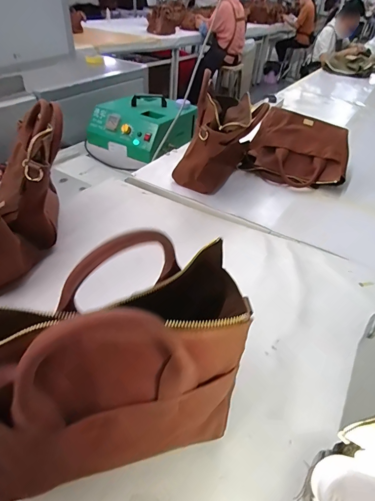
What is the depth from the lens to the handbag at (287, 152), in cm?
92.9
